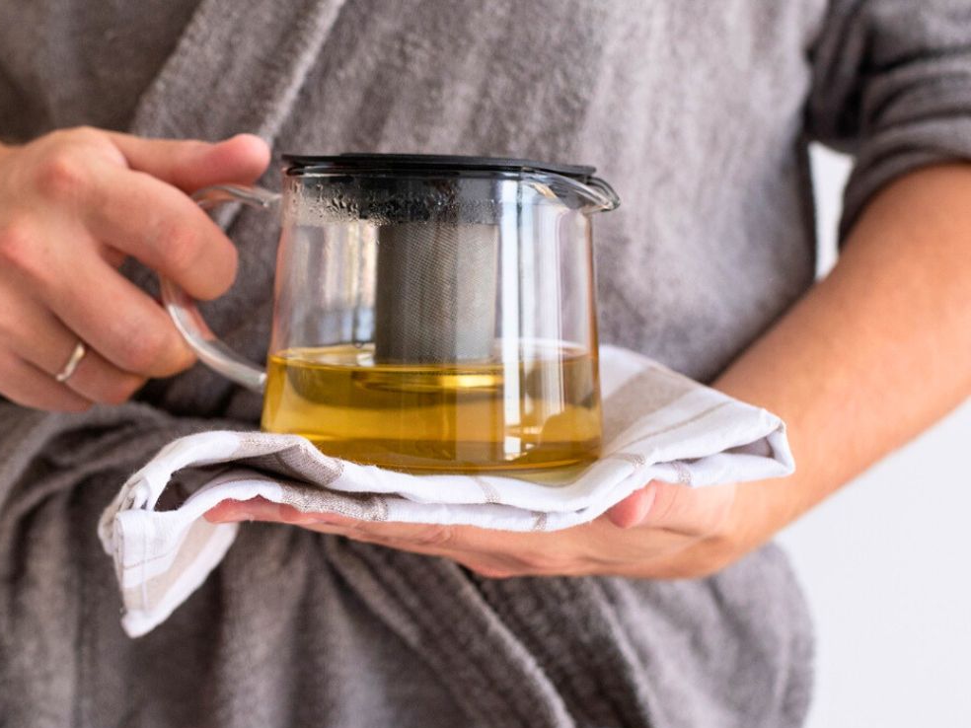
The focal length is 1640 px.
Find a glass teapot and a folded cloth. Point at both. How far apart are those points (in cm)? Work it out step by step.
Glass teapot: pixel (427, 310), depth ≈ 57.5 cm
Folded cloth: pixel (369, 492), depth ≈ 53.3 cm
Gap across the image ≈ 6.5 cm
Depth gap = 57.5 − 53.3 = 4.2 cm
Straight-line distance = √(gap across the image² + depth gap²) = √(6.5² + 4.2²) = 7.7 cm
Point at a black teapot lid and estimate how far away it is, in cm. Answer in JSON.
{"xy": [420, 165], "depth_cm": 55.3}
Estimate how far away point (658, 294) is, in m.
0.765
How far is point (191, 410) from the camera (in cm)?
76.1
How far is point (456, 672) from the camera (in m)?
0.740
